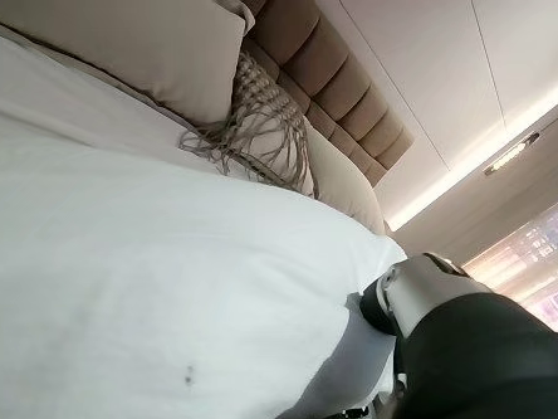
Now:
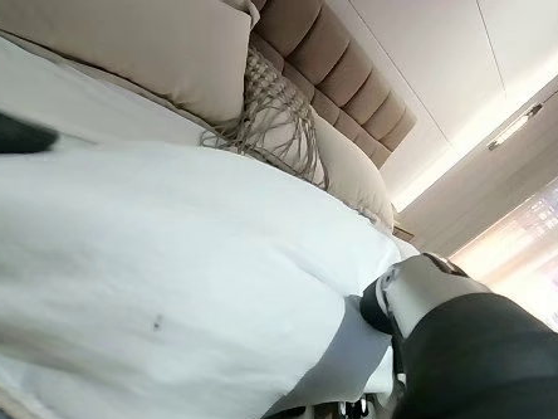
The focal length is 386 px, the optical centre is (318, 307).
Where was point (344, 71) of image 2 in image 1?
[342, 84]
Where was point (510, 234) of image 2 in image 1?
[503, 260]
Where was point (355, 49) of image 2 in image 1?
[353, 64]
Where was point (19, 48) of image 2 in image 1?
out of view
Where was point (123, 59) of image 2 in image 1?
[100, 49]
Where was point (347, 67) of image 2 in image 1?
[345, 80]
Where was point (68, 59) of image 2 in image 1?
[36, 44]
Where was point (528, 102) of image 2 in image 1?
[526, 130]
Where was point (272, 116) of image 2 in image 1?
[260, 122]
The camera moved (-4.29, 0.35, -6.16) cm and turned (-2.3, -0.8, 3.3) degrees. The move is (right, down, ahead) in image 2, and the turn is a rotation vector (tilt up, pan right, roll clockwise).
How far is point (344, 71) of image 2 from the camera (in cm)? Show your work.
Match in image 1: (342, 84)
Lens distortion: small
Without the rotation = (342, 84) rotated by (2.3, 0.8, -3.3) degrees = (334, 61)
Parallax in x = 334 - 344 = -10 px
Pixels from centre = 334 - 318 = 16 px
Depth = (focal length × move right - pixels from centre × move ahead) / parallax = (386 × (-4.29) - 16 × (-6.16)) / (-10) = (-1655.94 - (-98.56)) / (-10) = -1557.38 / (-10) = 155.7 cm
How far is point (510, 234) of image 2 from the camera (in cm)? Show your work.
Match in image 1: (503, 260)
Lens distortion: small
Without the rotation = (503, 260) rotated by (2.3, 0.8, -3.3) degrees = (507, 233)
Parallax in x = 507 - 510 = -3 px, too small to triangulate
Depth by eye ≈ 258.0 cm
